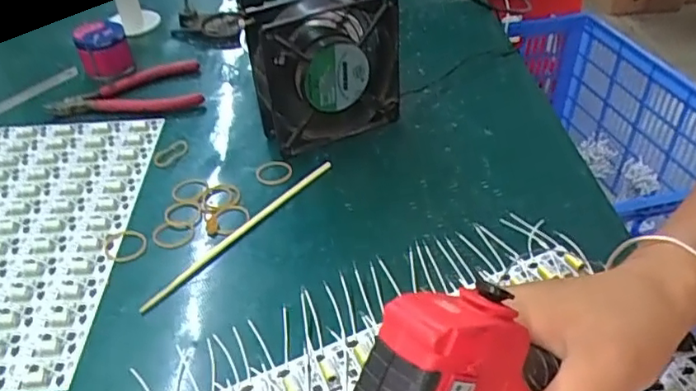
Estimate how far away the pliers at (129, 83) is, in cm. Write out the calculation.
Opposite edges: (46, 107), (199, 65)
Real size across the line of sight ~ 16.2 cm
Size in pixels = sqrt((199 - 46)**2 + (107 - 65)**2) = 159 px
Focal length ~ 590 px
Distance from the camera = focal length * real size / size in pixels = 590 * 16.2 / 159 = 60.1 cm
